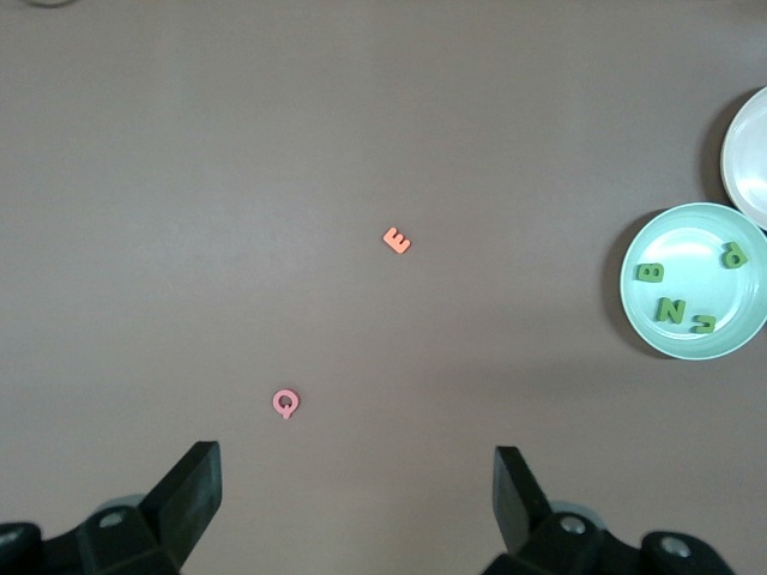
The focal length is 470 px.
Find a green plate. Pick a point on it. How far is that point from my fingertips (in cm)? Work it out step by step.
Where the fingertips would meet: pixel (358, 468), depth ≈ 16.4 cm
Green plate: pixel (693, 274), depth ≈ 60.0 cm
Ahead = object depth - fingertip depth = 60.0 - 16.4 = 43.6 cm
Right of the fingertips ≈ 40.9 cm
Down from the fingertips ≈ -8.5 cm
Distance = √(ahead² + right² + down²) = √(43.6² + 40.9² + (-8.5)²) = 60.4 cm
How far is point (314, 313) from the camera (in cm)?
61.1
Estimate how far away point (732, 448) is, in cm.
61.4
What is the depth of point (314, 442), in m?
0.619
